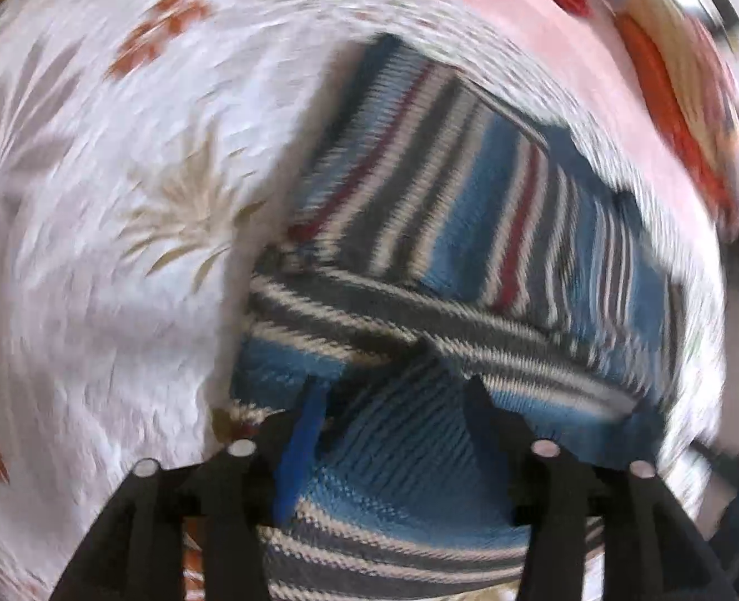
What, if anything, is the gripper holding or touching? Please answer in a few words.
A striped knitted garment.
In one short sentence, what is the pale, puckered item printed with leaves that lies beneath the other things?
It is a quilted cloth bedspread.
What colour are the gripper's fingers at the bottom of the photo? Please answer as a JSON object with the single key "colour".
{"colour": "black"}
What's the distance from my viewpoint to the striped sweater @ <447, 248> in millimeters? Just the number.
203
